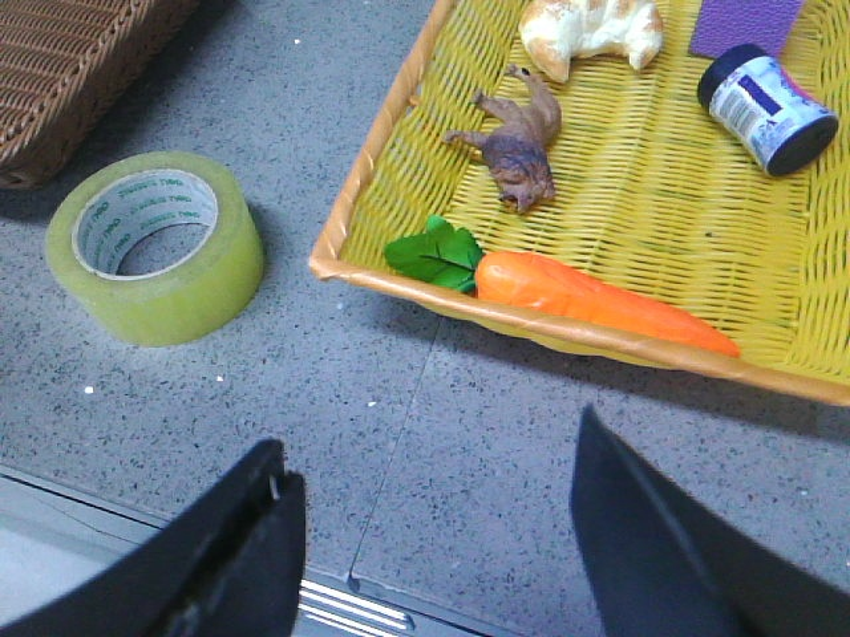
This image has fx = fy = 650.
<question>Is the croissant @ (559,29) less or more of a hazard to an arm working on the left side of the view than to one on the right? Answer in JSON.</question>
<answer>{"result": "less"}</answer>
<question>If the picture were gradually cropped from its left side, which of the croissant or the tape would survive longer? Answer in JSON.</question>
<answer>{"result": "the croissant"}</answer>
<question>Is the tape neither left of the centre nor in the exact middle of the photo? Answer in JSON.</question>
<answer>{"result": "no"}</answer>
